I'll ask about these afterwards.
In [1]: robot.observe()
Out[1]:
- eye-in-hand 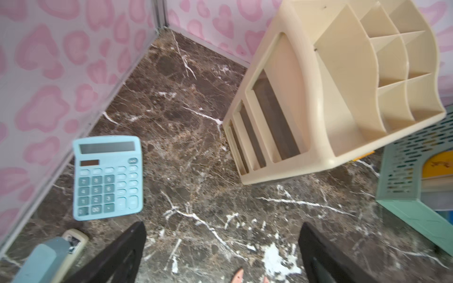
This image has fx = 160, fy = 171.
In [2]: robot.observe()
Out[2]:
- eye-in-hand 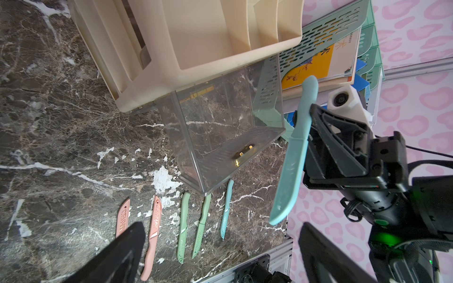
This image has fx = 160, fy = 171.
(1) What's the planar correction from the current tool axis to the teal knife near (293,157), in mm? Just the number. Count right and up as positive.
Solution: [+69, +7]
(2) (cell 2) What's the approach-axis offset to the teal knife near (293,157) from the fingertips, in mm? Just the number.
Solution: 66
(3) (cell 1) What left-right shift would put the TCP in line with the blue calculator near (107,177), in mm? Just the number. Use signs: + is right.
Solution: -221
